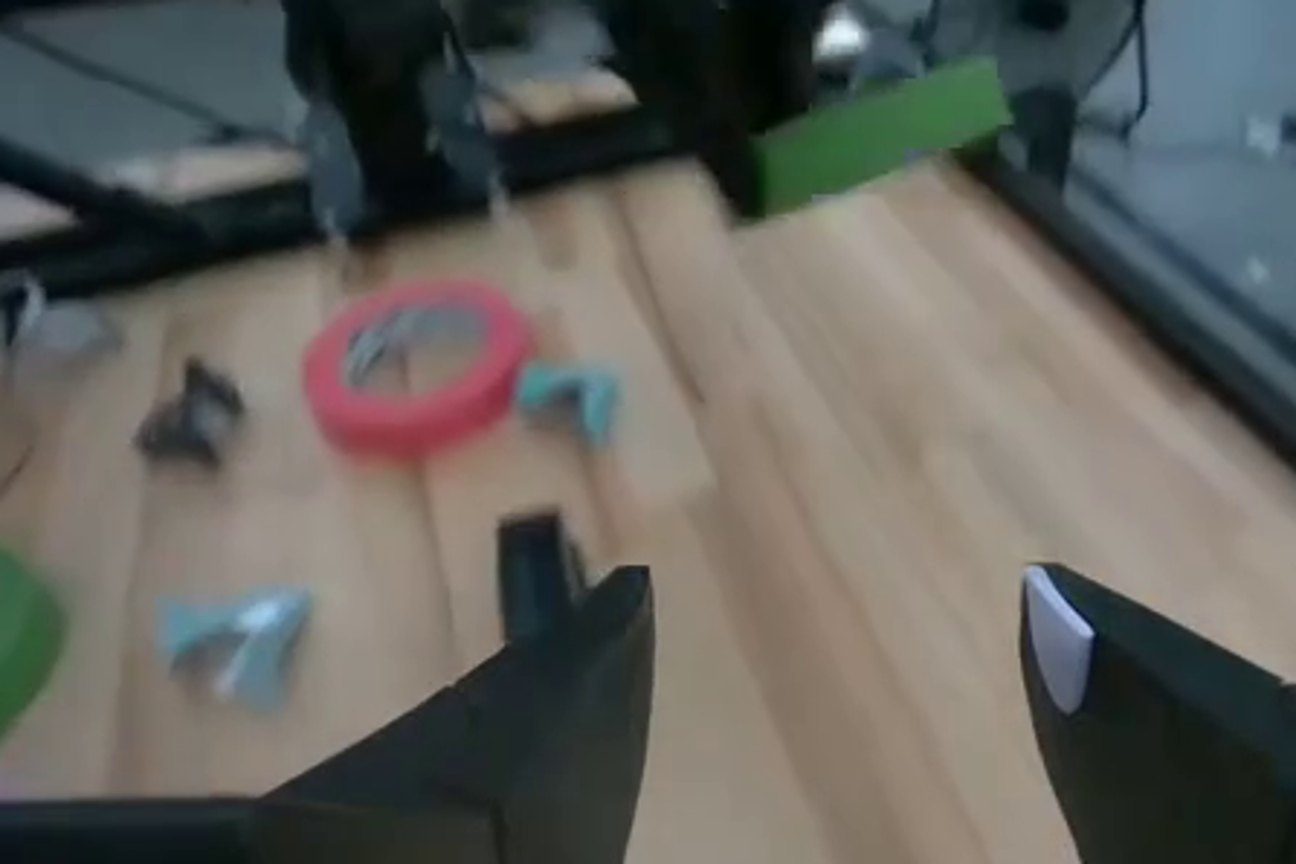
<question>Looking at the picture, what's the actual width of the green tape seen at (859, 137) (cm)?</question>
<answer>~2.5 cm</answer>
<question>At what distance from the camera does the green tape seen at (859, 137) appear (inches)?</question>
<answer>~12.4 in</answer>
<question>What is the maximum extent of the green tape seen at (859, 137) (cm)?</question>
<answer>~8.7 cm</answer>
